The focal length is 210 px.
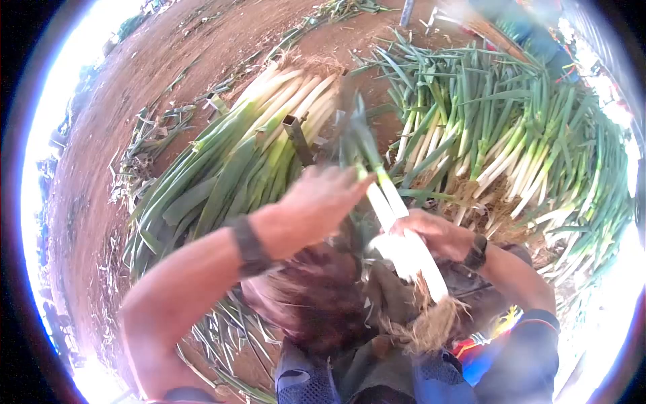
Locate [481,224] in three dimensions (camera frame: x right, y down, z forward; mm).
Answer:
(563, 74, 664)

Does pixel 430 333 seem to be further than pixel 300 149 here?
No

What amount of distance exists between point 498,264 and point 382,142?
73.3 centimetres

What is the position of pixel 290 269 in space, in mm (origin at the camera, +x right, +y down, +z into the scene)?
(-79, 108, 334)

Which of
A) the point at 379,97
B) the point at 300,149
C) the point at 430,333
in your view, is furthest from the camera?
the point at 379,97

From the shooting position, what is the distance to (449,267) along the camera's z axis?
31.0 cm

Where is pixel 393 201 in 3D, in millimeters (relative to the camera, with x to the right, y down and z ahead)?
(108, -7, 389)

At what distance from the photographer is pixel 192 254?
0.516 ft

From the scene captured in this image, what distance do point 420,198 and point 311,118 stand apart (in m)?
0.496

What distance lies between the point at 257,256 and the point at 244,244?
0.018 metres

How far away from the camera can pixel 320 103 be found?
1.773ft

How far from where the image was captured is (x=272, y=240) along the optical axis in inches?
7.94

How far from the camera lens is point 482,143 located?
0.609 m

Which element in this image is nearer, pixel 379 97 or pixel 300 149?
pixel 300 149

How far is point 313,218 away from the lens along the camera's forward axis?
0.794 feet

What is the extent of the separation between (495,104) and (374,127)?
57.0 centimetres

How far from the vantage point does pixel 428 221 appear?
0.305 m

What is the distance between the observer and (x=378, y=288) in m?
0.470

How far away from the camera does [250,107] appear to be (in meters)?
0.479

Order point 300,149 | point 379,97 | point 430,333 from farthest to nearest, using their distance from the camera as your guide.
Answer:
point 379,97
point 300,149
point 430,333

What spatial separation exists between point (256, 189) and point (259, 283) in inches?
8.34

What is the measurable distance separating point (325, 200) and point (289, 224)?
61 millimetres
